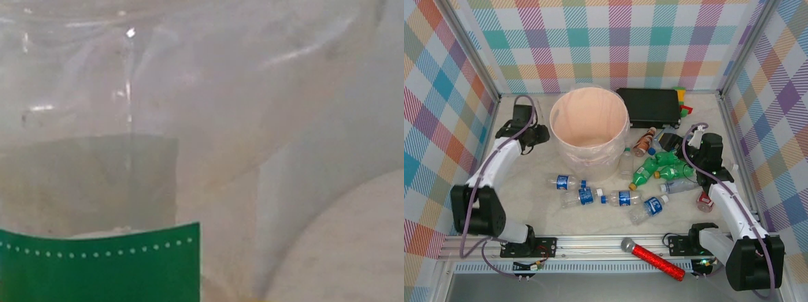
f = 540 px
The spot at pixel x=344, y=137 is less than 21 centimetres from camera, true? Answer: no
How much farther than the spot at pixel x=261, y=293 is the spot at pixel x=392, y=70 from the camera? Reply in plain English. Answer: The gap is 4 centimetres.
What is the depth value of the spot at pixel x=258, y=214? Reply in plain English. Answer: It's about 27 centimetres away.
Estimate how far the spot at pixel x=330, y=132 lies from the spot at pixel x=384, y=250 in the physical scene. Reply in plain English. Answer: Somewhere around 6 centimetres.
